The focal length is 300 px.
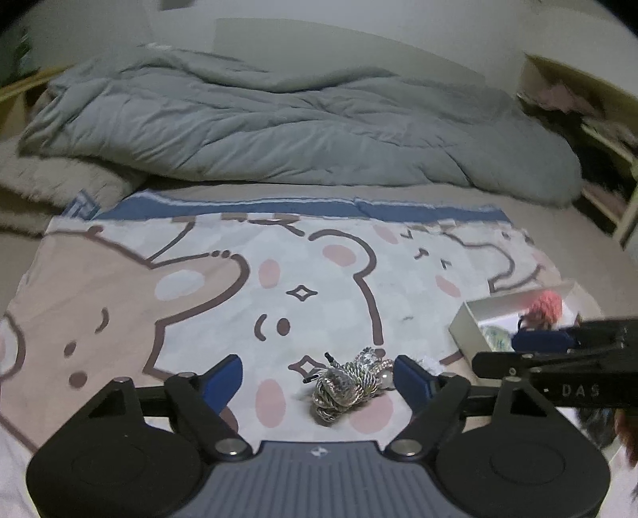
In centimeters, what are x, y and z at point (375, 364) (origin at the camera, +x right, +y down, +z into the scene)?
(5.0, 6.8, 26.3)

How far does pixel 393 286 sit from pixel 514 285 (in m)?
0.253

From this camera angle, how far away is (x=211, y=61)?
61.6 cm

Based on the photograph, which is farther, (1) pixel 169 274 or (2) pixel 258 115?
(2) pixel 258 115

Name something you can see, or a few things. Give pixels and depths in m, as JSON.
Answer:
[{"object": "grey duvet", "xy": [299, 124], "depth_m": 0.595}, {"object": "box", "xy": [467, 323], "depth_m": 0.319}, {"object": "bear-print cloth", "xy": [199, 303], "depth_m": 0.318}]

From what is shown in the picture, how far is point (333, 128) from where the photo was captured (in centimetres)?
61.5

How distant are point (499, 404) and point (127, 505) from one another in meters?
0.097

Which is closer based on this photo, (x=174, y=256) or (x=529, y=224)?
(x=174, y=256)

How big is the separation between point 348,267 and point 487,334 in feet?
0.664

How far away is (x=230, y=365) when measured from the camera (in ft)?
0.393

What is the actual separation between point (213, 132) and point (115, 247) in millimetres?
308

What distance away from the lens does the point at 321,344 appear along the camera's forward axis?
306mm

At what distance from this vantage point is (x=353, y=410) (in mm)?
257

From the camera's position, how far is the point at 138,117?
41.3 cm

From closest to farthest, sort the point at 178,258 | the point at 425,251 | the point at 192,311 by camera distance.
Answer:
the point at 192,311
the point at 178,258
the point at 425,251

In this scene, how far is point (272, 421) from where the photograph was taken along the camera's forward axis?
238 mm

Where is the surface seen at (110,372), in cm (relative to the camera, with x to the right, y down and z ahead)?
(-21.3, 8.3, 23.7)

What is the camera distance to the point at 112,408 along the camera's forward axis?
73 mm
